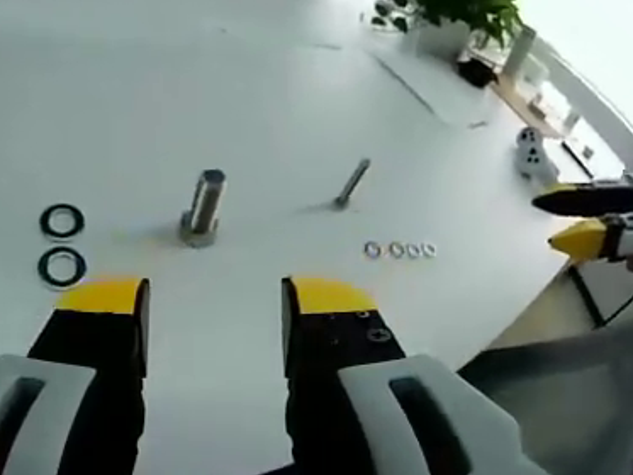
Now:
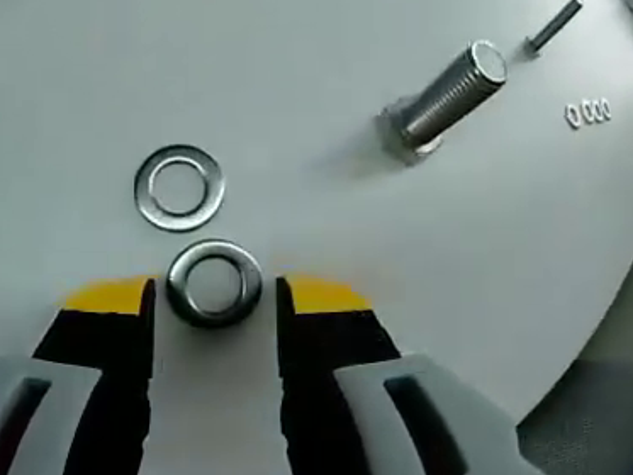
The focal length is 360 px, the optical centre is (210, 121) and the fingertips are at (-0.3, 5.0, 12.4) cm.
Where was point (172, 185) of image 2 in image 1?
[59, 222]
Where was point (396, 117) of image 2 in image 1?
[186, 214]
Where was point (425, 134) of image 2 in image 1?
[198, 227]
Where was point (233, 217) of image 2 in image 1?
[83, 244]
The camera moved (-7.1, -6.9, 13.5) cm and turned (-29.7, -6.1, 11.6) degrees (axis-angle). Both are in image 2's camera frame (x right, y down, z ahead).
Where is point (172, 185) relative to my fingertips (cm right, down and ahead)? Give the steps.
Same point in image 1: (59, 222)
Lens distortion: too large to triangulate
Depth by eye ~ 14.7 cm
Right of the camera = (x - centre x) * depth / focal length = (172 - 210) * 14.7 / 360 = -1.6 cm
Down from the camera = (y - centre y) * depth / focal length = (185 - 121) * 14.7 / 360 = 2.6 cm
From the fingertips = (right, down, depth) - fingertips = (-1.6, 2.6, 14.7) - (-0.3, 5.0, 12.4) = (-1.3, -2.4, 2.3) cm
If I closed now, would that point be between the fingertips? no
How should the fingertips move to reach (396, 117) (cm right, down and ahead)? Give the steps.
Same point in image 1: (186, 214)
Lens distortion: too large to triangulate
Depth by eye ~ 14.9 cm
Right of the camera ~ 8.5 cm
Down from the camera ~ -0.1 cm
From the fingertips = (right, down, depth) - fingertips = (8.5, -0.1, 14.9) - (-0.3, 5.0, 12.4) = (8.8, -5.1, 2.5) cm
If I closed now, would that point be between the fingertips? no
